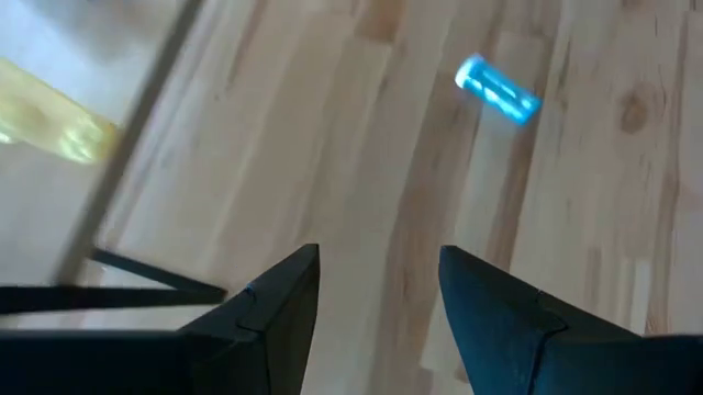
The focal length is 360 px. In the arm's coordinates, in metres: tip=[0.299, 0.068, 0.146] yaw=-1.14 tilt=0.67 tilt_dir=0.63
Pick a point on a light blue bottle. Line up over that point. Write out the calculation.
Light blue bottle: pixel (479, 78)
Spot straight below the gripper: (403, 292)
Gap right in the image: about 0.066 m
Gap up in the image: about 0.159 m
Image right, in the arm's axes = (cos(yaw), sin(yaw)) = (cos(-1.14), sin(-1.14)) = (0.418, -0.909)
Image up, in the arm's axes = (-sin(yaw), cos(yaw)) = (0.909, 0.418)
Move = gap right * image right + gap up * image up = 0.066 * (0.418, -0.909) + 0.159 * (0.909, 0.418) = (0.172, 0.006) m
Target = tip + move = (0.299, 0.068) + (0.172, 0.006) = (0.471, 0.074) m
Distance to move = sqrt(0.172^2 + 0.006^2) = 0.172 m
Already lined up (within 0.02 m)? 0.172 >= 0.02, so no
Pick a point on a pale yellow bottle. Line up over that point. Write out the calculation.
Pale yellow bottle: pixel (45, 121)
Spot straight below the gripper: (403, 292)
Gap right in the image: about -0.156 m
Gap up in the image: about 0.070 m
Image right, in the arm's axes = (cos(yaw), sin(yaw)) = (cos(-1.14), sin(-1.14)) = (0.418, -0.909)
Image up, in the arm's axes = (-sin(yaw), cos(yaw)) = (0.909, 0.418)
Move = gap right * image right + gap up * image up = -0.156 * (0.418, -0.909) + 0.070 * (0.909, 0.418) = (-0.002, 0.171) m
Target = tip + move = (0.299, 0.068) + (-0.002, 0.171) = (0.297, 0.239) m
Distance to move = sqrt((-0.002)^2 + 0.171^2) = 0.171 m
Already lined up (within 0.02 m)? 0.171 >= 0.02, so no
